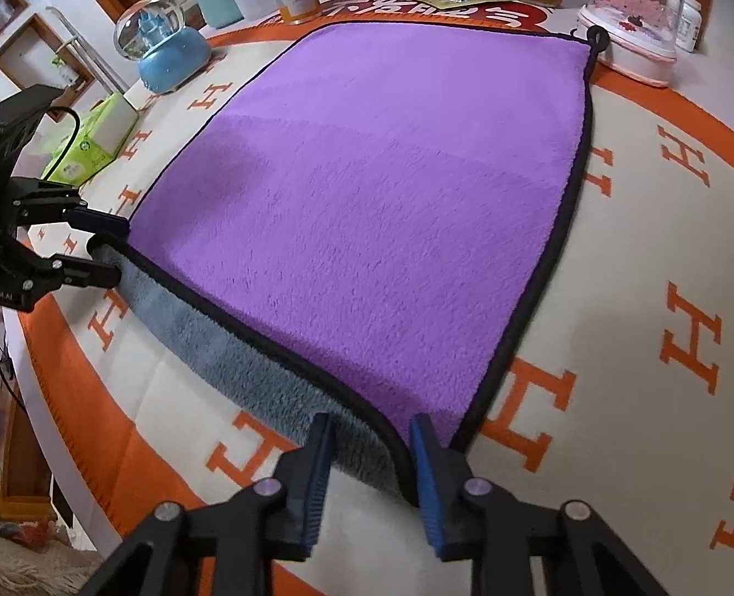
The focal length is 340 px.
From where the picture was taken, the spot at (619, 421) is about 11 centimeters away.
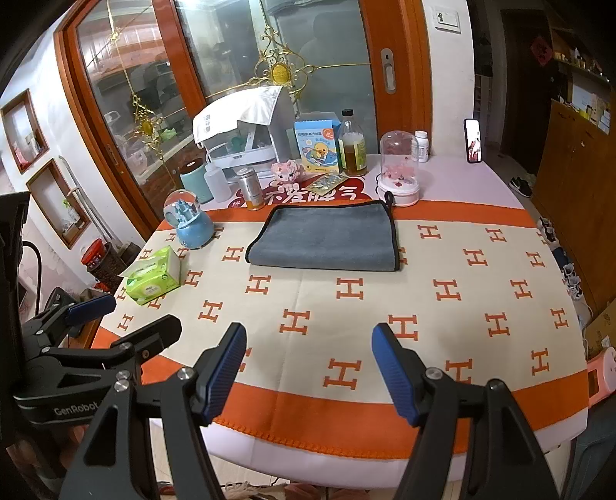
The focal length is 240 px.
From where the picture was taken, the spot at (243, 215) is about 61 centimeters away.
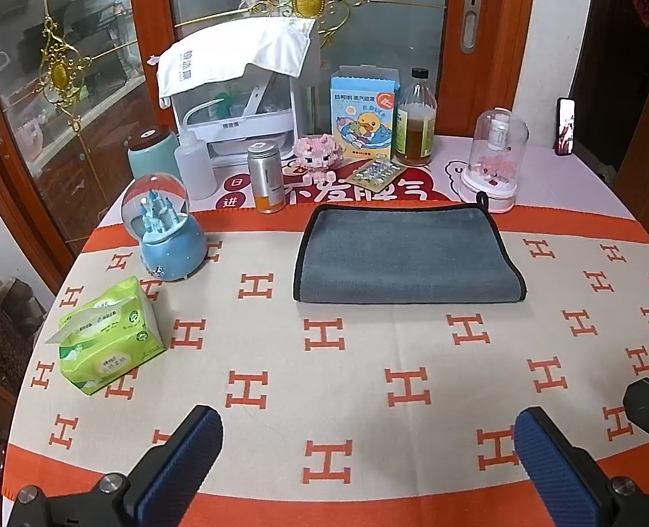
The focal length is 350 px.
From where the picture was taken, the spot at (199, 525) is about 25 centimeters away.
